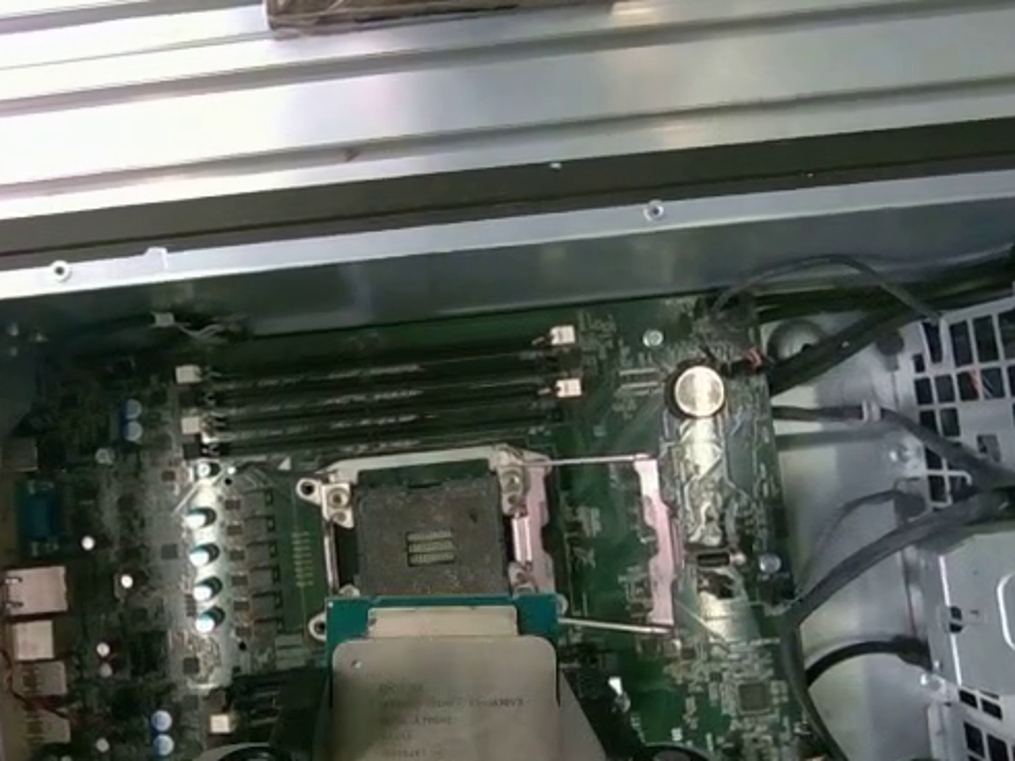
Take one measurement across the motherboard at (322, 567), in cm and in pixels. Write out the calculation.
Physical size ≈ 30.2 cm
Opposite edges: (2, 586), (782, 540)
Size in the image = √((782 − 2)² + (586 − 540)²) = 781 px
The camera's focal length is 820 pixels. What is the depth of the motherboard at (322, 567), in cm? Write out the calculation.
Depth = focal length × physical size / size in the image = 820 × 30.2 / 781 = 31.7 cm
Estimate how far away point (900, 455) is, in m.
0.339
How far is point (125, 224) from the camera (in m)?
0.190
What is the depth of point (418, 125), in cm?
36.9
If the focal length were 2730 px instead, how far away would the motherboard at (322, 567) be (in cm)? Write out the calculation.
Depth = focal length × physical size / size in the image = 2730 × 30.2 / 781 = 105.6 cm
